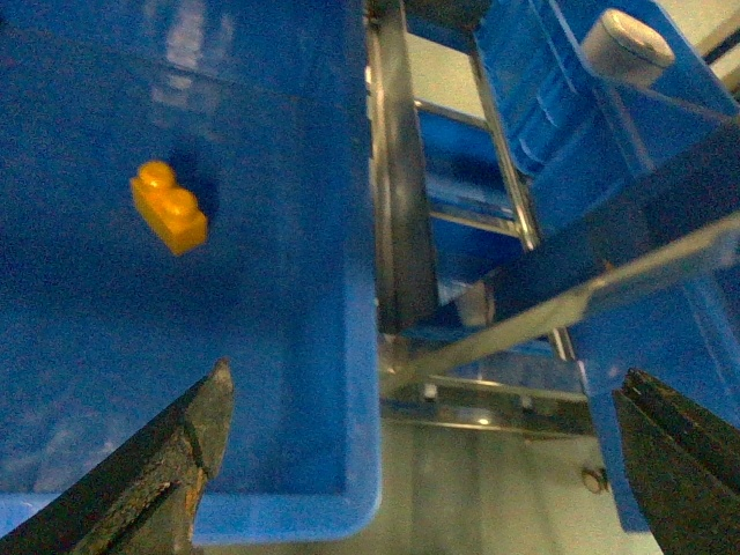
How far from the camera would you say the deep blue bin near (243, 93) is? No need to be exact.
503 mm
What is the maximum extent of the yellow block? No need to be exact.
74 mm
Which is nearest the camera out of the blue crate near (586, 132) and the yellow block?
The yellow block
